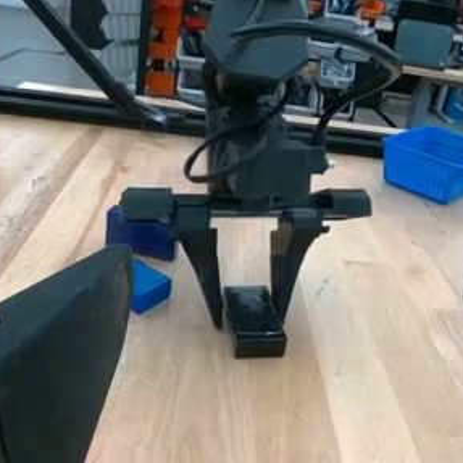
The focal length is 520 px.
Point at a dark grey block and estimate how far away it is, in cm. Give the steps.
Position in the image: (255, 321)
Edge pixels: (228, 323), (278, 320)
Size in pixels = √((278 − 228)² + (323 − 320)²) = 50 px
Actual size ≈ 3.5 cm
Depth = focal length × actual size ÷ size in pixels = 520 × 3.5 ÷ 50 = 36.4 cm
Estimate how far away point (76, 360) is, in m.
0.079
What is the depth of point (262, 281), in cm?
43.6
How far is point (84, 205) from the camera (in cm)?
51.5
